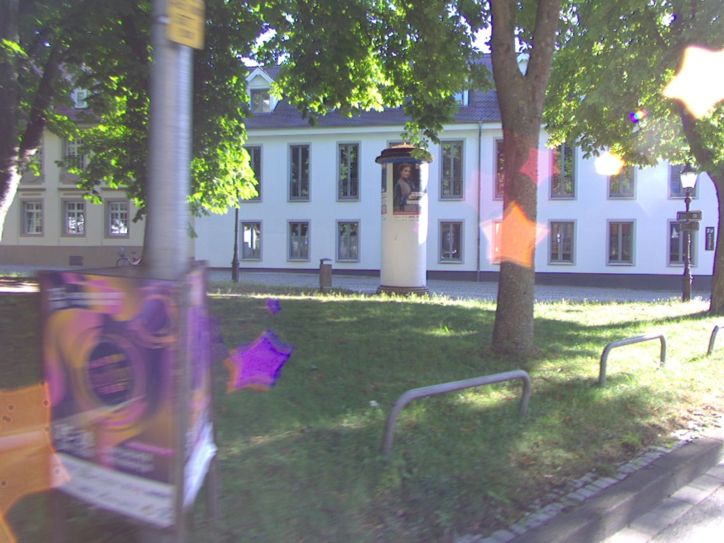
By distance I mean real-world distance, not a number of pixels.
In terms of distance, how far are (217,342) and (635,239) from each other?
23463 millimetres

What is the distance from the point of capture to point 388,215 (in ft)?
51.9

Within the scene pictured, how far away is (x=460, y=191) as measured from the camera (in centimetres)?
2601

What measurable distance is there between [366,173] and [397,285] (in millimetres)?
12011

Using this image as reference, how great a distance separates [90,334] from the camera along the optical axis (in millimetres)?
5784

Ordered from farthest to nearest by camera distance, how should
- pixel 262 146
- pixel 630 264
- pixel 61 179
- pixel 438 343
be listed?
pixel 61 179
pixel 262 146
pixel 630 264
pixel 438 343

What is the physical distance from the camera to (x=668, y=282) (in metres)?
24.6

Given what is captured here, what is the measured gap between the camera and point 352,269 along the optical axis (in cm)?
2686

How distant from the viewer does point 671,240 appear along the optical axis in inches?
965

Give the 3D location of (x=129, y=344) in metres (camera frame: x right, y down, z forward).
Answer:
(-2.38, 0.72, 5.56)

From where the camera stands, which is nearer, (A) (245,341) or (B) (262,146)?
(A) (245,341)

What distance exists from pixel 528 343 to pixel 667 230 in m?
21.3

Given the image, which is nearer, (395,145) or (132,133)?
(132,133)

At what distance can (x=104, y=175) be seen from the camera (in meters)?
15.7

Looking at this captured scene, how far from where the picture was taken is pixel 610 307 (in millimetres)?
12901

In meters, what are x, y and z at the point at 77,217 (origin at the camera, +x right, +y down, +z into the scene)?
(-15.46, -2.82, 29.29)

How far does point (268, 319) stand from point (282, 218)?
66.1 ft

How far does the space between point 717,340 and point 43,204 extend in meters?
31.1

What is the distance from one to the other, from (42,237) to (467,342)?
2916cm

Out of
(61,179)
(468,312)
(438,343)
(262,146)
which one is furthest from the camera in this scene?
(61,179)

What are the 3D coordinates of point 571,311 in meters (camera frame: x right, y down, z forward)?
(4.44, 0.81, 11.82)

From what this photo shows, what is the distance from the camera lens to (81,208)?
95.7ft

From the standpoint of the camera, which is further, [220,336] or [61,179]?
[61,179]
